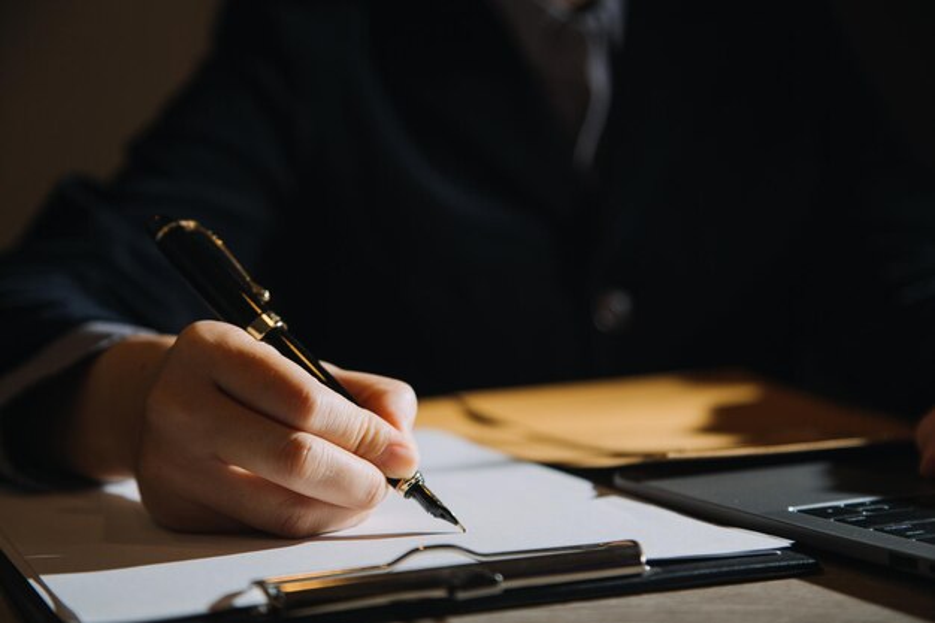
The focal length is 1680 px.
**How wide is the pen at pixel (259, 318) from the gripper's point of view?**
10 mm

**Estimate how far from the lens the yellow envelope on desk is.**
667 mm

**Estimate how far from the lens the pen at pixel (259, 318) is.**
534 mm

